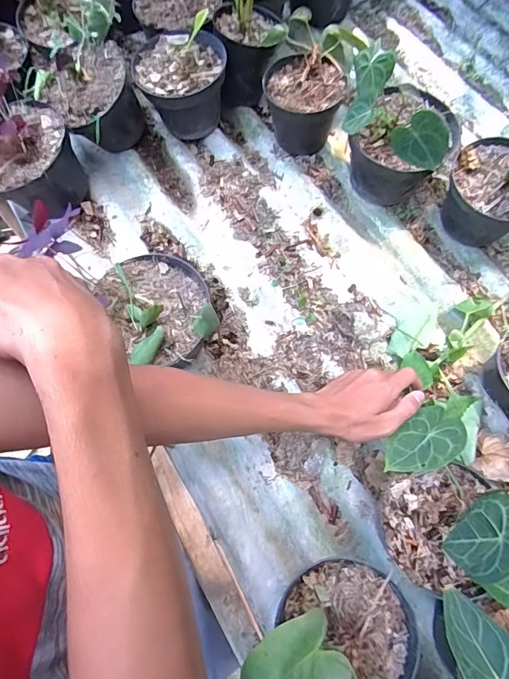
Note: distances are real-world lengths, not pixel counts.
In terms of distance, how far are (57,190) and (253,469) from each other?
50.7 centimetres

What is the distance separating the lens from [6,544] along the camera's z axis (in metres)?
0.234

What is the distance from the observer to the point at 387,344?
1.978 feet

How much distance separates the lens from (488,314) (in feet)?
1.934

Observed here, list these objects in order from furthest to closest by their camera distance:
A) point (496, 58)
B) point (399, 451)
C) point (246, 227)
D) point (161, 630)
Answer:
point (496, 58) → point (246, 227) → point (399, 451) → point (161, 630)

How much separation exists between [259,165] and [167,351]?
425mm

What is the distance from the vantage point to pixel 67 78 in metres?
0.626

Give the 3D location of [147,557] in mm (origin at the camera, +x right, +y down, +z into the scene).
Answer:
(-56, 113, 215)

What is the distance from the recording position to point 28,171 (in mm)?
566

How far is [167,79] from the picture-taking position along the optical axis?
64.6cm

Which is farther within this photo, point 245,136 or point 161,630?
point 245,136

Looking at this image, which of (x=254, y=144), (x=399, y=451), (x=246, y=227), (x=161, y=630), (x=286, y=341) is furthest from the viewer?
(x=254, y=144)

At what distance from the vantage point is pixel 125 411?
0.766 feet

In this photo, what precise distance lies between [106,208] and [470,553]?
665 mm

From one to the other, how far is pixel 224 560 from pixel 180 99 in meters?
0.652

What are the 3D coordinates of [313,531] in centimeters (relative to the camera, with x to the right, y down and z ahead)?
(7.2, 23.7, 51.3)

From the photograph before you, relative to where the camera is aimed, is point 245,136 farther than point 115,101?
Yes

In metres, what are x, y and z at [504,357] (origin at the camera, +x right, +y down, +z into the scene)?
(0.303, 0.022, 0.506)

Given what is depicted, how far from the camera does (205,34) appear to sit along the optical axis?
2.183 feet

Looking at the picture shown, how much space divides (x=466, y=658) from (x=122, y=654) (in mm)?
256

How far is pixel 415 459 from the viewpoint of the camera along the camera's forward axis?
1.456ft

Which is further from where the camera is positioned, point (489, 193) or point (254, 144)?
point (254, 144)

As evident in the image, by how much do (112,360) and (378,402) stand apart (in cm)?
32.9
